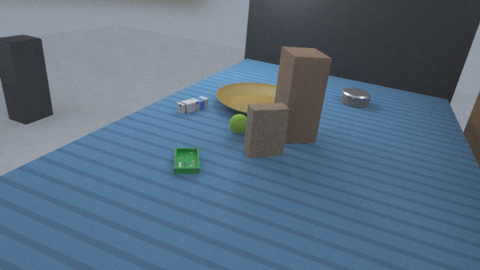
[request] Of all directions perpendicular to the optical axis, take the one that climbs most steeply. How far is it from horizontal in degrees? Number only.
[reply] 63
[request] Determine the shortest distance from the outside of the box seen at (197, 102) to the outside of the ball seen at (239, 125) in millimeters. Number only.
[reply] 125
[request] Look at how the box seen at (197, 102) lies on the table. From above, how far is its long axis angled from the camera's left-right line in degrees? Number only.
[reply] 47
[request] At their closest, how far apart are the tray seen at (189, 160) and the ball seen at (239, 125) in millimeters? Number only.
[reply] 101
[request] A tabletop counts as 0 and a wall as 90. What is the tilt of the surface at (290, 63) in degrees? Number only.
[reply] 90
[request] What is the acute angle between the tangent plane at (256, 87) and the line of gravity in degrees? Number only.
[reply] 61
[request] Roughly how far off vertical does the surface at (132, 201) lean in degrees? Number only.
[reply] 90
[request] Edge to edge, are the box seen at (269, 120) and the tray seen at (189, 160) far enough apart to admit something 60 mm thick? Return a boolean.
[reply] True
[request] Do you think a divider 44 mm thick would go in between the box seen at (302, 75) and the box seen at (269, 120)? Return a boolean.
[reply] False
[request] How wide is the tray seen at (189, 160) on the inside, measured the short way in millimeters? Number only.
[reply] 37
